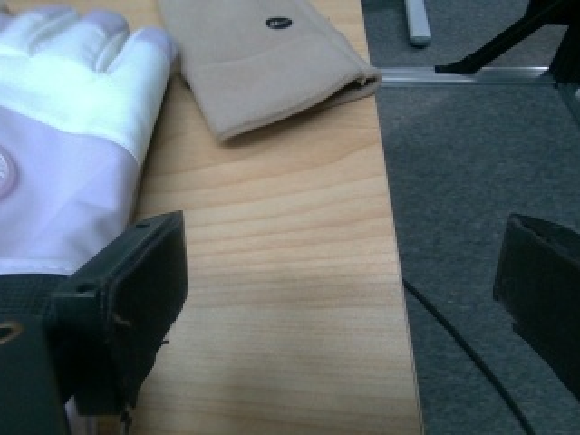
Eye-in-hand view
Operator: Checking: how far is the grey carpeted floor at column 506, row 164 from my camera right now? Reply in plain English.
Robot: The camera is 37.6 inches from the grey carpeted floor at column 506, row 164.
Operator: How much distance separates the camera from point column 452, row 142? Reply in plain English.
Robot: 40.0 inches, roughly.
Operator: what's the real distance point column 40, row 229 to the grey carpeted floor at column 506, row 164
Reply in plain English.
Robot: 41.2 inches or so.
